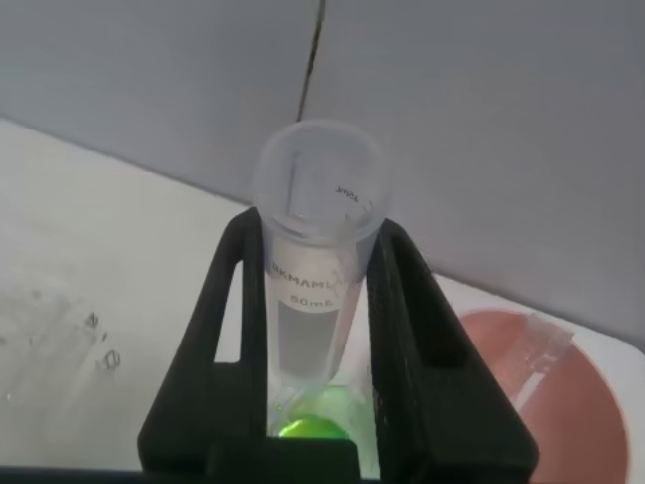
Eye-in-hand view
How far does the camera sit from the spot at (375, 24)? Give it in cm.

about 26.7 centimetres

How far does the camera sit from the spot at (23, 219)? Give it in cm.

about 38.9 centimetres

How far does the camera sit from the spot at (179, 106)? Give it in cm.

about 36.6 centimetres

